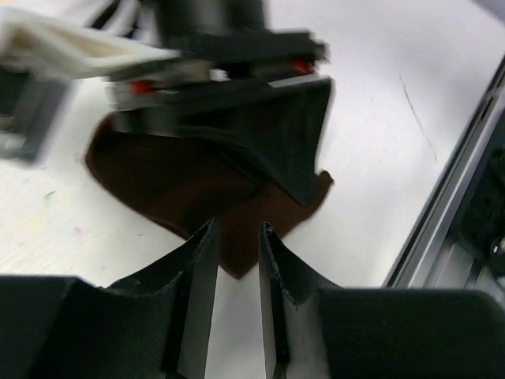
Operator: How far away is the brown sock at 174,181 from the hand's fingertips? Answer in a sentence.
Robot: The brown sock at 174,181 lies roughly 3.4 inches from the fingertips.
